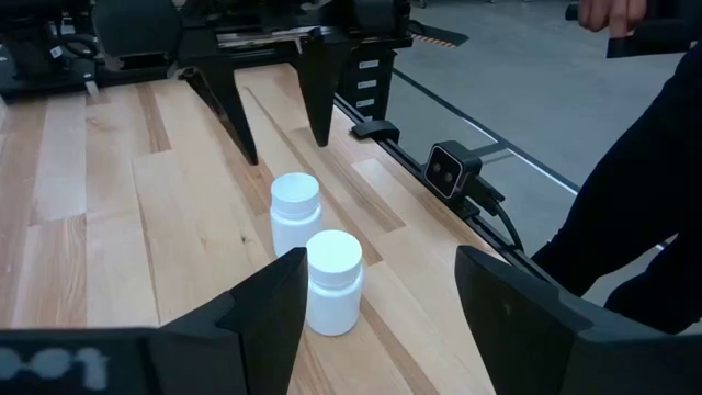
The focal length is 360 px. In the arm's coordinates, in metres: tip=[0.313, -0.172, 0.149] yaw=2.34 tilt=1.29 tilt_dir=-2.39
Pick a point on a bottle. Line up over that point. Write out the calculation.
Bottle: at (335, 264)
Where the gripper would land: below the image
Error right in the image ≈ -0.017 m
Error up in the image ≈ 0.072 m
Image right, in the arm's axes = (cos(yaw), sin(yaw)) = (cos(2.34), sin(2.34)) = (-0.696, 0.718)
Image up, in the arm's axes = (-sin(yaw), cos(yaw)) = (-0.718, -0.696)
Move = error right * image right + error up * image up = -0.017 * (-0.696, 0.718) + 0.072 * (-0.718, -0.696) = (-0.040, -0.062) m
Target = tip + move = (0.313, -0.172) + (-0.040, -0.062) = (0.273, -0.234) m
Length of the move = sqrt((-0.040)^2 + (-0.062)^2) = 0.074 m
Lined up before the move (within 0.02 m)? 0.074 >= 0.02, so no
